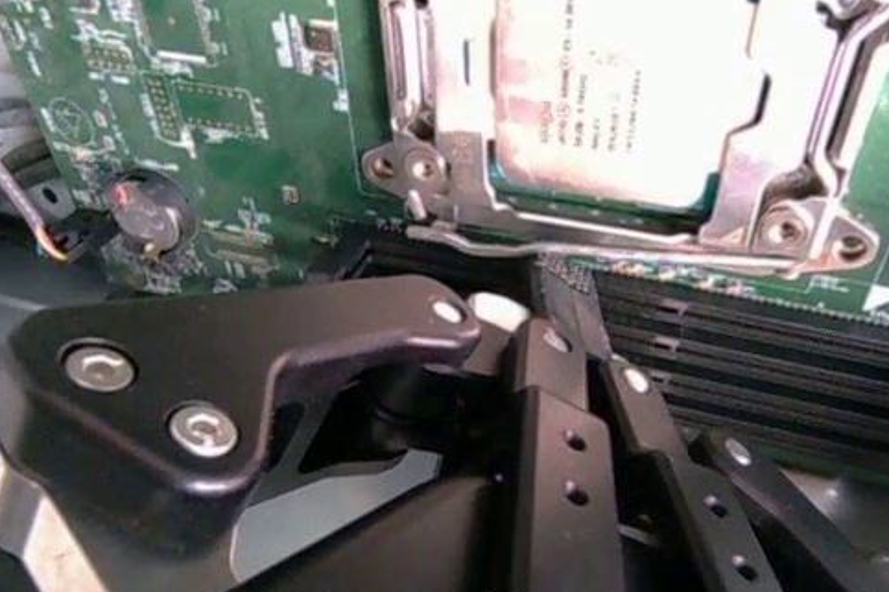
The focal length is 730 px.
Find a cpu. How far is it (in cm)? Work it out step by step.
Location: (629, 71)
Opposite edges: (495, 70), (757, 78)
Size in pixels = √((757 - 495)² + (78 - 70)²) = 262 px
Physical size ≈ 4.3 cm
Depth = focal length × physical size / size in pixels = 730 × 4.3 / 262 = 12.0 cm
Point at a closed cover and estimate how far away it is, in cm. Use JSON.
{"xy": [792, 172], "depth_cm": 12.4}
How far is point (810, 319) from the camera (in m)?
0.145
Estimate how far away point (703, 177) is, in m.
0.127
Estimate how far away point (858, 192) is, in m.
0.127
